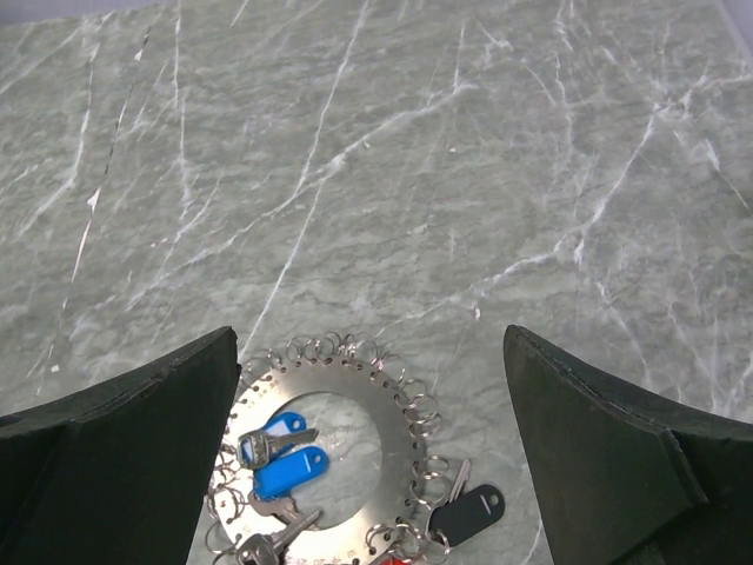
- What's the biggest dimension of the black-headed key at 470,512?
- 4.9 cm
- Depth to the black-headed key at 470,512, please.
- 27.5 cm
- Can you measure the plain silver key at 277,445 to the blue-headed key at 291,474?
- 2.4 cm
- How far is the blue-headed key at 291,474 from where the picture was taken?
- 29.5 cm
